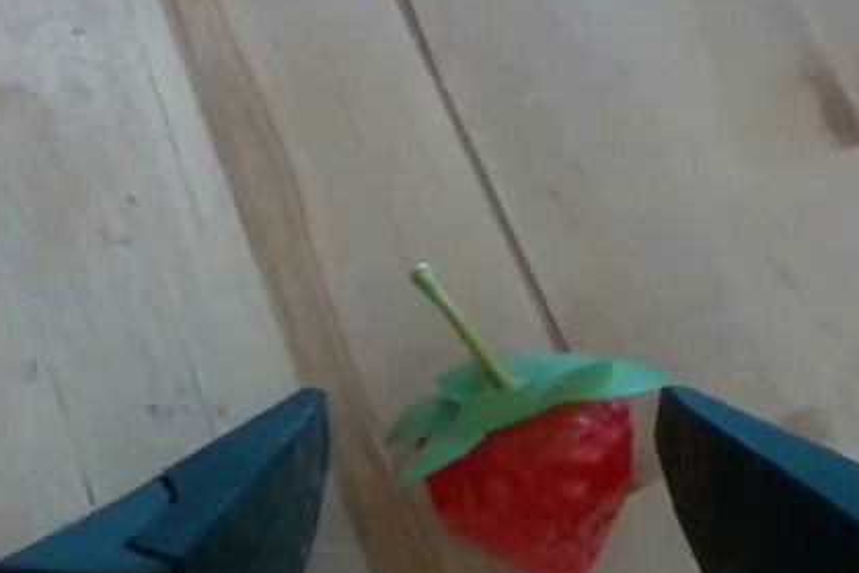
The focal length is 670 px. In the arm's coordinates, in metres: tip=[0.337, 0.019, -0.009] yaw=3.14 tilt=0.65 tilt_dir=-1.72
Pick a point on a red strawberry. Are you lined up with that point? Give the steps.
Red strawberry: pixel (535, 483)
Spot straight below the gripper: (504, 427)
Error right in the image ~ 0.002 m
Error up in the image ~ -0.010 m
Image right, in the arm's axes = (cos(yaw), sin(yaw)) = (cos(3.14), sin(3.14)) = (-1.000, 0.002)
Image up, in the arm's axes = (-sin(yaw), cos(yaw)) = (-0.002, -1.000)
Move = error right * image right + error up * image up = 0.002 * (-1.000, 0.002) + (-0.010) * (-0.002, -1.000) = (-0.002, 0.010) m
New position = tip + move = (0.337, 0.019) + (-0.002, 0.010) = (0.335, 0.029) m
Distance to move = sqrt((-0.002)**2 + 0.010**2) = 0.010 m
Lined up (within 0.02 m)? 0.010 < 0.02, so yes
